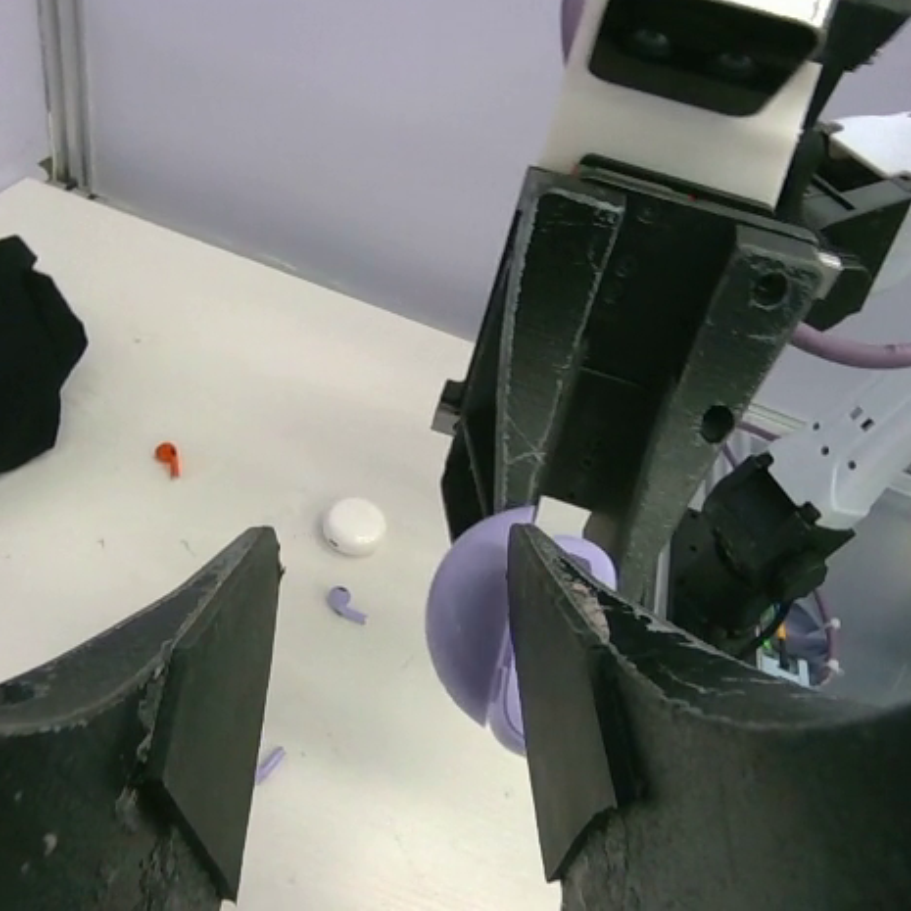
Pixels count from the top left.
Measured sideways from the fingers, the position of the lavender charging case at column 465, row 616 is 15 mm right.
